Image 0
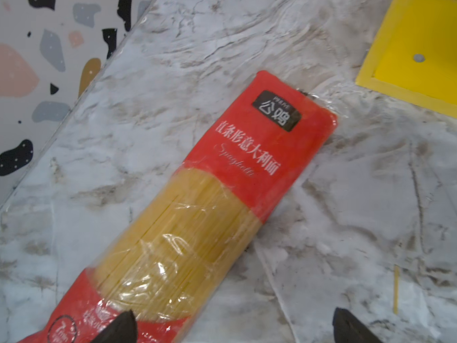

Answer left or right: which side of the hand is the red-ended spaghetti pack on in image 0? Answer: Left
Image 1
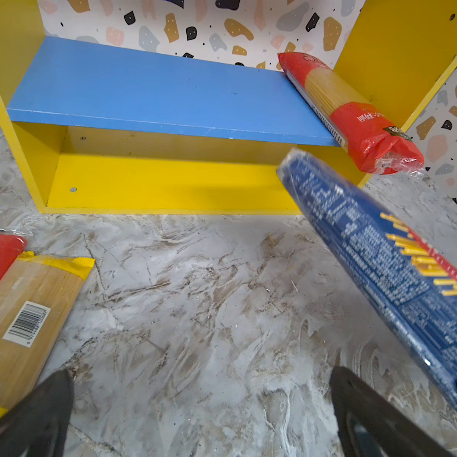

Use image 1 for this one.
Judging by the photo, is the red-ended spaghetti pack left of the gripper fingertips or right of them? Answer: Right
